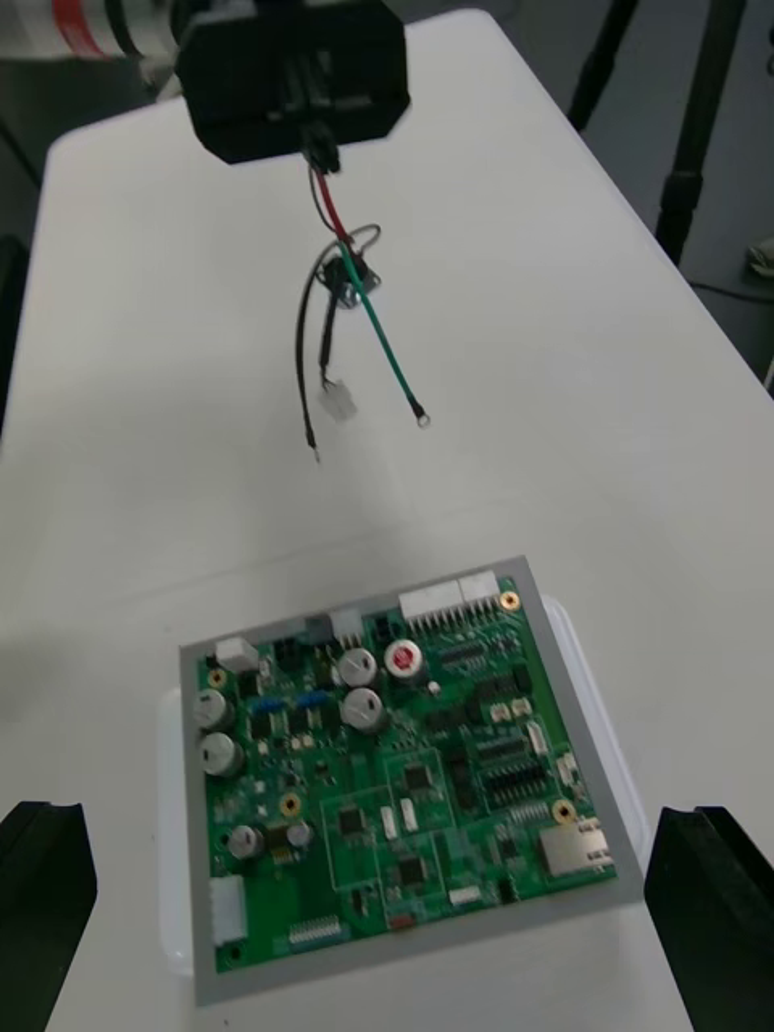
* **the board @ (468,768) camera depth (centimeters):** 28.6
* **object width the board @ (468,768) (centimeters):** 17.3
